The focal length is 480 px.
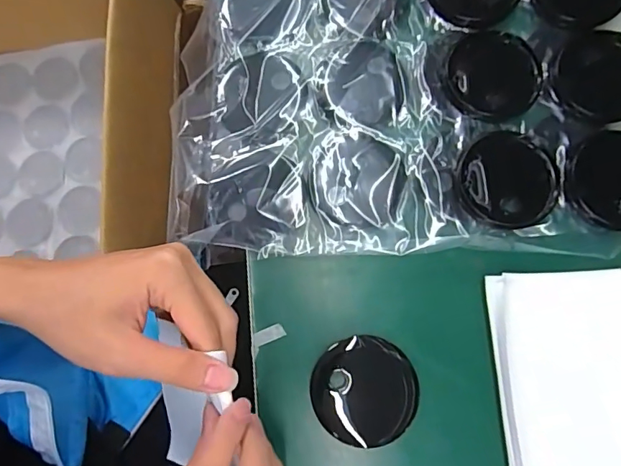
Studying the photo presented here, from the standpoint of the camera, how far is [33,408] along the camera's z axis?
1.012 ft

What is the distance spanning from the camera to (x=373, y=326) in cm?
36.7

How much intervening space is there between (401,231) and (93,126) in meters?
0.631

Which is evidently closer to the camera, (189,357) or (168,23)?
(189,357)

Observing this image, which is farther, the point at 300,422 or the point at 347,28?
the point at 347,28

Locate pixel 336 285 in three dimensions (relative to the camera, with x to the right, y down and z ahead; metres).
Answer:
(0.020, 0.041, 0.373)

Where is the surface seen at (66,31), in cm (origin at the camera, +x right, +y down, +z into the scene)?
(-40.7, -33.5, 78.8)

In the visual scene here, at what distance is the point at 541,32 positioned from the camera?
16.01 inches

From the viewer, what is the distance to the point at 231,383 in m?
0.268

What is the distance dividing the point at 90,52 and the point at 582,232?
2.598 ft

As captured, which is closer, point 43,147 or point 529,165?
point 529,165

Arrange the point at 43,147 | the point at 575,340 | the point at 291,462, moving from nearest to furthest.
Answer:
1. the point at 291,462
2. the point at 575,340
3. the point at 43,147

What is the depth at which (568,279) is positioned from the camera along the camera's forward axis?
434 mm

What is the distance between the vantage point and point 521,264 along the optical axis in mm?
366

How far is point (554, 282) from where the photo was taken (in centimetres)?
44.3

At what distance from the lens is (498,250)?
366 millimetres

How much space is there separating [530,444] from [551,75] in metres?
0.371

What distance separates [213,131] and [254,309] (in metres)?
0.152

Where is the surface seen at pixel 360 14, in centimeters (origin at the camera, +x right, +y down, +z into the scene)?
(4.2, -18.4, 41.0)

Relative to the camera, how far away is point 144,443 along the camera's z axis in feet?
1.494

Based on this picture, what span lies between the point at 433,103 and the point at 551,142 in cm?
9.6

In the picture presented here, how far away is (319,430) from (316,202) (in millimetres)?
171

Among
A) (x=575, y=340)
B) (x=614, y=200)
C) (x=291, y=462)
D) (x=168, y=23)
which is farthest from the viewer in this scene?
(x=168, y=23)
